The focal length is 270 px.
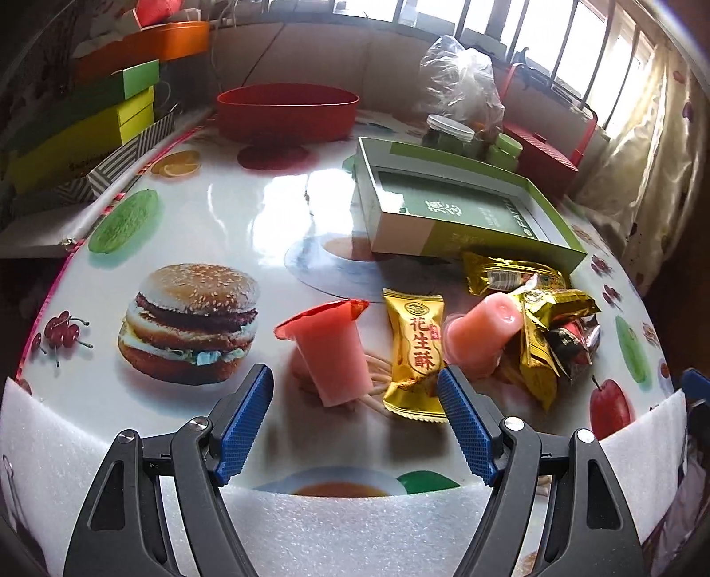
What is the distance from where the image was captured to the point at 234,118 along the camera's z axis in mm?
264

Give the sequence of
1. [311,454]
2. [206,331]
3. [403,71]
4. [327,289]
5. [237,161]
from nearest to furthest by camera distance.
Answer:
[311,454], [206,331], [327,289], [237,161], [403,71]

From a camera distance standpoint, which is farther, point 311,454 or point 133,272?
point 133,272

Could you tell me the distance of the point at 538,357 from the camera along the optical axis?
0.117m

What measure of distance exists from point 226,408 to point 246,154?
292mm

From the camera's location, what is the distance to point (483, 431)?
7.0 cm

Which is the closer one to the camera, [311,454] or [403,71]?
[311,454]

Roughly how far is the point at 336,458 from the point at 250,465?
4.1cm

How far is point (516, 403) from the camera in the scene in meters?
0.142

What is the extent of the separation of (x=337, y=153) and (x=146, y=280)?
0.254 meters

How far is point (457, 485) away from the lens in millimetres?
110

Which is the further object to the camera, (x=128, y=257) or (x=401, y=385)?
(x=128, y=257)

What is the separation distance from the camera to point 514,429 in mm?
67

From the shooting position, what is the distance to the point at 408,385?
0.123 m

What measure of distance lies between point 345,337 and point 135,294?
0.486 feet

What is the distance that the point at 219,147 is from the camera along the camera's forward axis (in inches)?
11.00

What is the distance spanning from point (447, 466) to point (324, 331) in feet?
0.313

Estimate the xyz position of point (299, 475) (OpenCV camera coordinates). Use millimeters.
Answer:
(-25, 82, 105)

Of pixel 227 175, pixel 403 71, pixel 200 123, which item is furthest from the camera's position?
pixel 403 71

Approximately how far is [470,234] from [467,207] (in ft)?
0.330

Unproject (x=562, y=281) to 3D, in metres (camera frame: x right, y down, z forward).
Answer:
(0.191, -0.016, 0.196)

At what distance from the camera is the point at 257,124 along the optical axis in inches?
10.51

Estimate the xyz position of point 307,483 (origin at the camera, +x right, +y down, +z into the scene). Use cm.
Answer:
(-2.1, 8.5, 10.4)
